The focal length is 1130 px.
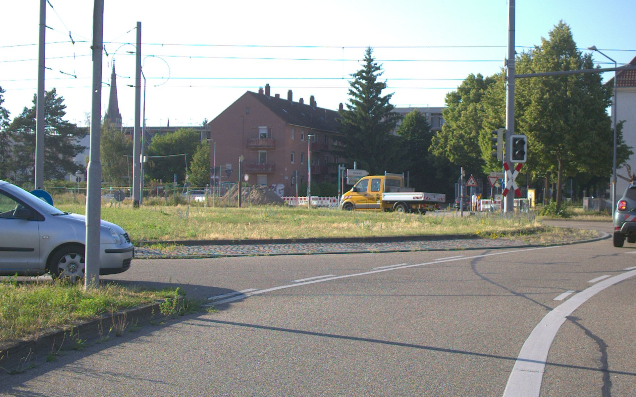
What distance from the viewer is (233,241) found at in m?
23.3

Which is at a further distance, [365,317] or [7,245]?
[7,245]

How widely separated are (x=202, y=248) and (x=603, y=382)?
13.7 meters

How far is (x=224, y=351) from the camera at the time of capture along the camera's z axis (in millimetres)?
9871

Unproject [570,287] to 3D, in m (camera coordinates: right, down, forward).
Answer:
(3.88, 1.42, 17.31)

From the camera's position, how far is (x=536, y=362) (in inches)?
395

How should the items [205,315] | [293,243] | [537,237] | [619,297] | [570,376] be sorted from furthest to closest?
[537,237] > [293,243] > [619,297] > [205,315] > [570,376]

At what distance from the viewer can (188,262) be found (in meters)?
19.4

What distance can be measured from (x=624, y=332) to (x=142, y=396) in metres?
6.45

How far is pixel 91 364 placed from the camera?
9.00m

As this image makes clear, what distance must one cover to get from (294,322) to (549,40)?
64.3 metres

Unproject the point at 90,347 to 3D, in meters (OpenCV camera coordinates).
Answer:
(-1.93, 1.30, 9.72)

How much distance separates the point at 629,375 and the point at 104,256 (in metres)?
6.02

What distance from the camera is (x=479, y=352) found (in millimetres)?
10415

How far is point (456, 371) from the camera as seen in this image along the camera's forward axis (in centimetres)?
936

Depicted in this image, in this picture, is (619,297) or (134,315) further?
(619,297)

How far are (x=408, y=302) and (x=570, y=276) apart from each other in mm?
5784

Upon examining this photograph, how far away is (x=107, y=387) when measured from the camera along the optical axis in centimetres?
803

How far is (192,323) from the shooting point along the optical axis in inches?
458

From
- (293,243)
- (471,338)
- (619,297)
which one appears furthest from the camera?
(293,243)

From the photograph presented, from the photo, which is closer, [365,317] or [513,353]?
[513,353]

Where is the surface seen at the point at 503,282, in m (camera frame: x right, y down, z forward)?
(2.93, 1.36, 17.70)

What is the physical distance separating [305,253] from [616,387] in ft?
43.1
